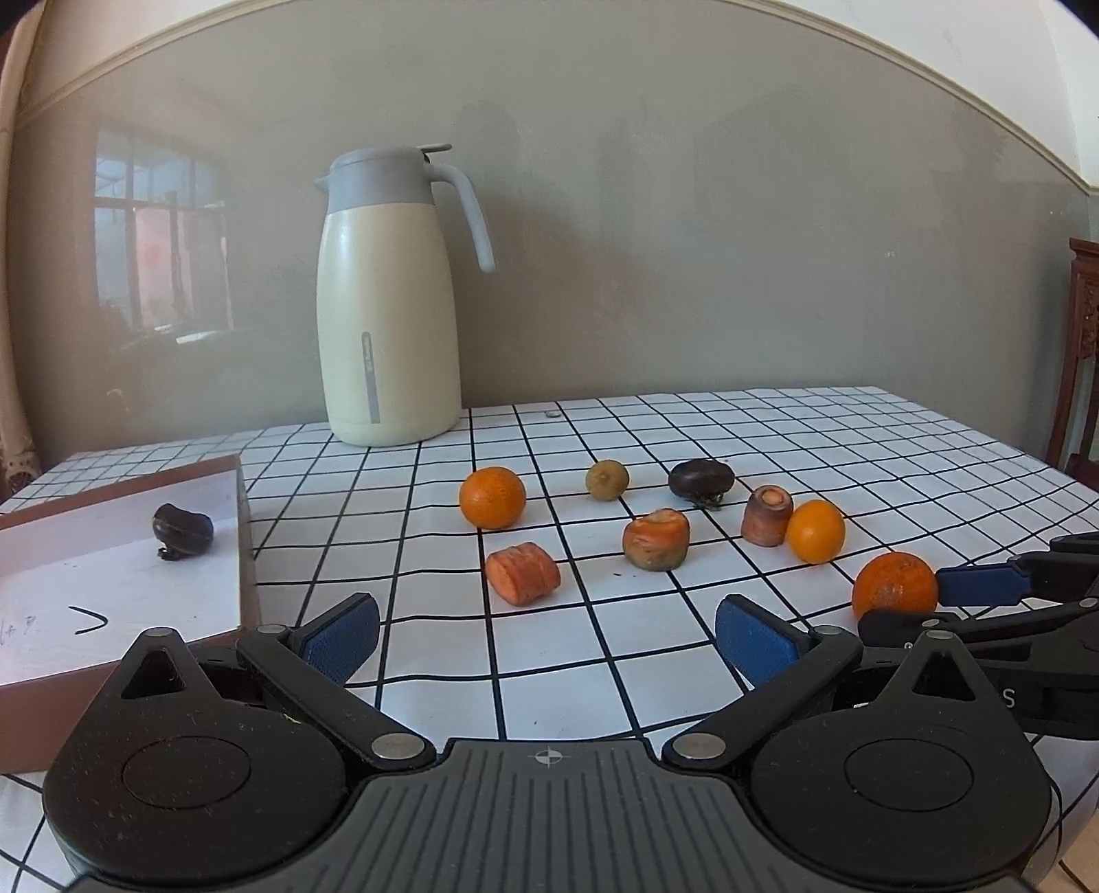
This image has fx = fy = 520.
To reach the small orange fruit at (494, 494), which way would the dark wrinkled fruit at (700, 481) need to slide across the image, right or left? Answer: Left
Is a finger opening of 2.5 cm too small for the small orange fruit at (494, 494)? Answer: Yep
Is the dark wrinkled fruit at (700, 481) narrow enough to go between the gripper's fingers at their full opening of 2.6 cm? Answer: Nope
